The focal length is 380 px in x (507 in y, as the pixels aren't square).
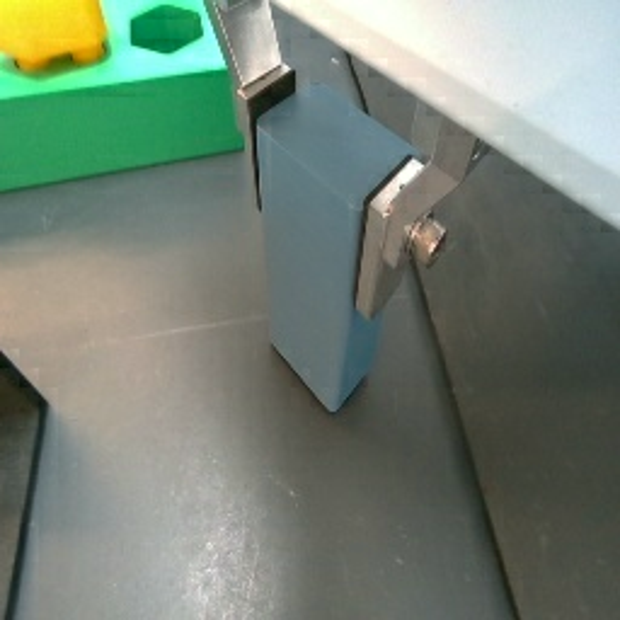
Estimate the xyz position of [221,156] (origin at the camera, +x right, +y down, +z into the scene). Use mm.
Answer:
(-60, -85, 276)

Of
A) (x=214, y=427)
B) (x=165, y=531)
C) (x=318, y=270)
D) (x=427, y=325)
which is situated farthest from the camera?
(x=427, y=325)

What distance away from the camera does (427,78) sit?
0.07 metres

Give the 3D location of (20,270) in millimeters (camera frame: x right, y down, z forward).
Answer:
(-170, -18, 225)

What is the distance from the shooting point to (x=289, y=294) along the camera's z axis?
0.549 ft

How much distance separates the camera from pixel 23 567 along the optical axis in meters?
0.16

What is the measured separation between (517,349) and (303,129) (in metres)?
0.13

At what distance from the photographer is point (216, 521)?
171 millimetres

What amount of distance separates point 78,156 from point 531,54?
0.879ft

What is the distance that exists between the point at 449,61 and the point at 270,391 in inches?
6.04

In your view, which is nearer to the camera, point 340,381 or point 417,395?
point 340,381

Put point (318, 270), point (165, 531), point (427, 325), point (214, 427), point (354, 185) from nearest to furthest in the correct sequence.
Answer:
point (354, 185), point (318, 270), point (165, 531), point (214, 427), point (427, 325)

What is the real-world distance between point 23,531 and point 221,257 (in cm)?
14.0

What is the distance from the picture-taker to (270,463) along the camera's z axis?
18.3 centimetres

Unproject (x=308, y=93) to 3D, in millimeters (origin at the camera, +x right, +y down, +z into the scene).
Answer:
(2, -60, 139)

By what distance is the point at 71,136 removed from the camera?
0.787 ft

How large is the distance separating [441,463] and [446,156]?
131mm

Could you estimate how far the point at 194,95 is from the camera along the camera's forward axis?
0.24 m

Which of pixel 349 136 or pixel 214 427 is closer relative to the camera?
pixel 349 136

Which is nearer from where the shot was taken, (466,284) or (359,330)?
(359,330)

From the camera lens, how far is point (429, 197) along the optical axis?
0.10 metres

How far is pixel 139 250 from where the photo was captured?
0.772 ft
